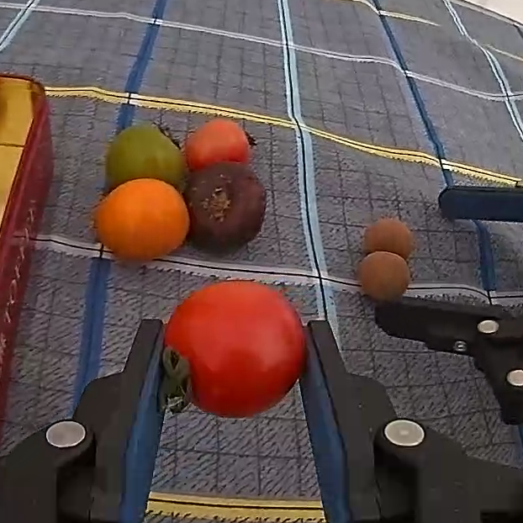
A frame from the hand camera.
If the small red tomato @ (237, 336) tows the green fruit @ (139, 154) behind it, which way is the pair heading in the image, left or right?

Right.

Using only one horizontal arrow key, which one, right or left, walks a crosshair from the green fruit @ (139, 154) onto the large dark brown fruit @ (228, 199)?

Right.

Does reaching the green fruit @ (139, 154) with the camera take a longer move than reaching the small red tomato @ (237, 336)?

Yes.

